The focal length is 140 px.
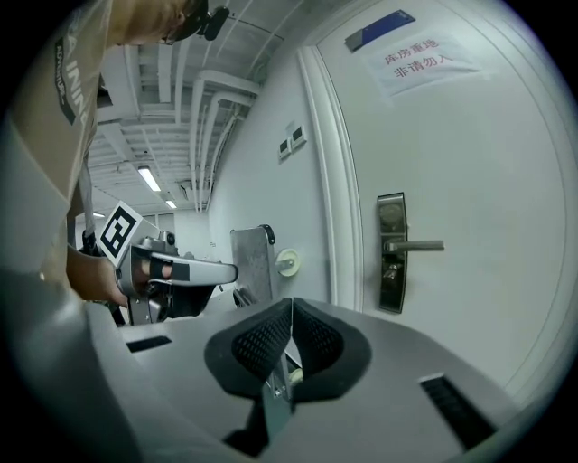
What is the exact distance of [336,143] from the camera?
0.402 meters

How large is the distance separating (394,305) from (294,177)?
621 millimetres

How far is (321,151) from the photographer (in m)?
0.437

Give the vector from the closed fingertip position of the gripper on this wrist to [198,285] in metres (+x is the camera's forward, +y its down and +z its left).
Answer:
(0.026, 0.009, 0.100)

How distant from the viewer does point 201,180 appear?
2535 millimetres

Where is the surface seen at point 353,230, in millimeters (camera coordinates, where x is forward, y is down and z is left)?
(406, -4, -196)

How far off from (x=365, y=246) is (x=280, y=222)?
47.5cm

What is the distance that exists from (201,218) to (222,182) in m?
2.509

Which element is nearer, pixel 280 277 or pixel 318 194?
pixel 318 194

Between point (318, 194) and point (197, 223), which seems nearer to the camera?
point (318, 194)

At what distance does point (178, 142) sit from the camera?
5.250 feet

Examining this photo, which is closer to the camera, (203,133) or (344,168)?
(344,168)

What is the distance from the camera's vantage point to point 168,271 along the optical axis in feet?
0.397

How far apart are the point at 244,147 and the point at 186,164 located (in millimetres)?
2098

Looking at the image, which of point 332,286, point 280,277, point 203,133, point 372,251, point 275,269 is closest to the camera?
point 372,251

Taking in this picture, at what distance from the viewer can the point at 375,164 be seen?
1.074ft

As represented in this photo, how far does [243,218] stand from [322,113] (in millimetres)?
1116

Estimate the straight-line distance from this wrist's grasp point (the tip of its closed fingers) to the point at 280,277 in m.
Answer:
0.742

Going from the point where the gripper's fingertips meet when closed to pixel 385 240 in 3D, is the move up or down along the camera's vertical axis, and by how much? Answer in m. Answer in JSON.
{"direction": "up", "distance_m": 0.027}

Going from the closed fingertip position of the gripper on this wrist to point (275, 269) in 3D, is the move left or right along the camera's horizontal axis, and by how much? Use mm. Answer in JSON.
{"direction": "left", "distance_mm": 50}

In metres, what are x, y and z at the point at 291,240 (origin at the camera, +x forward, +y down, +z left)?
(0.684, 0.044, -0.001)

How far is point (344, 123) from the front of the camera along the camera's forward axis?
376 mm

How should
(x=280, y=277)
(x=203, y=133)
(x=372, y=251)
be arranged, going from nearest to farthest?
(x=372, y=251) → (x=280, y=277) → (x=203, y=133)

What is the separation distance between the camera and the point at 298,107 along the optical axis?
0.529 meters

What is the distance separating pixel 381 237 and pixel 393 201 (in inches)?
3.99

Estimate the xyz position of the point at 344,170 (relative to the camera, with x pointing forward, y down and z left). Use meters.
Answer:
(0.403, -0.198, -0.173)

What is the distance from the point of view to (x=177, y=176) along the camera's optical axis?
102.30 inches
